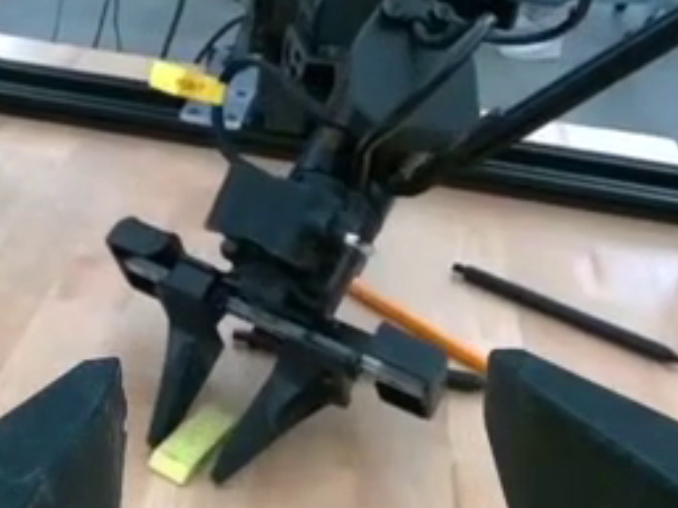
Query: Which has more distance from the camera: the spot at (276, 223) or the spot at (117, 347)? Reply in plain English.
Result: I think the spot at (117, 347).
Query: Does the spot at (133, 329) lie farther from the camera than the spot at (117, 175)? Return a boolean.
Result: False
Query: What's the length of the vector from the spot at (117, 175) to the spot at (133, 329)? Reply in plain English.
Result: Looks like 18 centimetres.
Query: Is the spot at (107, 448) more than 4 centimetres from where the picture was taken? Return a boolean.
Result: True
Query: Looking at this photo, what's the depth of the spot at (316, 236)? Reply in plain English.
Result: Roughly 39 centimetres.
